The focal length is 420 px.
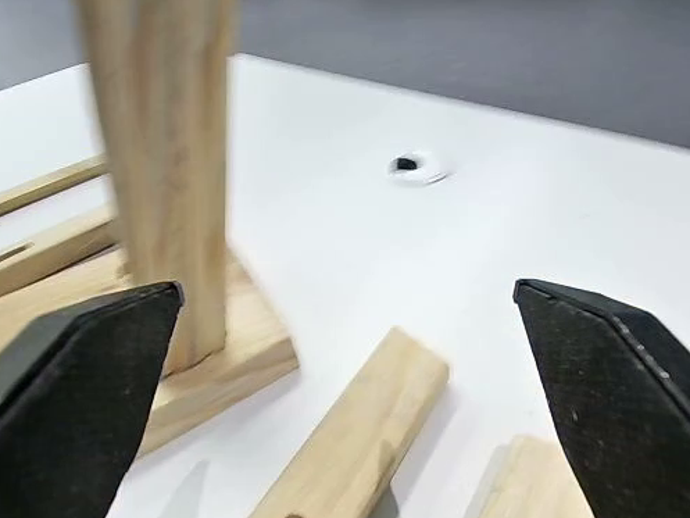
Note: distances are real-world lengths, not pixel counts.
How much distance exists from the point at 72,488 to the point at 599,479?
0.08 metres

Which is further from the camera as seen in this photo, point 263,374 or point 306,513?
point 263,374

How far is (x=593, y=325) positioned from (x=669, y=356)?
0.01 meters

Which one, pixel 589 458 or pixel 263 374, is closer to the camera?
pixel 589 458

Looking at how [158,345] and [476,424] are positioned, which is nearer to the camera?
[158,345]

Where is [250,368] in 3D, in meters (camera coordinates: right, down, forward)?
(-0.048, 0.056, 0.214)

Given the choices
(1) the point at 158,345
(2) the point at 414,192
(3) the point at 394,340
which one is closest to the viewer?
(1) the point at 158,345

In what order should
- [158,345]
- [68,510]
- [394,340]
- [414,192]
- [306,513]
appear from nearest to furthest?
[68,510]
[158,345]
[306,513]
[394,340]
[414,192]

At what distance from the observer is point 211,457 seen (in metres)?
0.20

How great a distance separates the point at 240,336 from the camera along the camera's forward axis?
0.725ft

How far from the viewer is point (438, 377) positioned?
198 mm

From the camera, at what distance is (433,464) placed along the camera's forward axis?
0.19m

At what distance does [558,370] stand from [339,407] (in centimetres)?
12.7

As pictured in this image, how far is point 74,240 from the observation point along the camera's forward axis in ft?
1.06

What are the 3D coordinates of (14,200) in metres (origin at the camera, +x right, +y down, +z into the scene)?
(-0.316, -0.056, 0.401)

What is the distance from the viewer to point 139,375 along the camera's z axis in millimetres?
82

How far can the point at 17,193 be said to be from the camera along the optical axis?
0.41 m

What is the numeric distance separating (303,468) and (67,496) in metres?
0.13

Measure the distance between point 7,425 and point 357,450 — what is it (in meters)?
0.15

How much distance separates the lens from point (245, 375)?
0.702 feet

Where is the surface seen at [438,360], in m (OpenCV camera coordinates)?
(0.045, 0.049, 0.204)

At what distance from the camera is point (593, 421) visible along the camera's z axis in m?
0.07
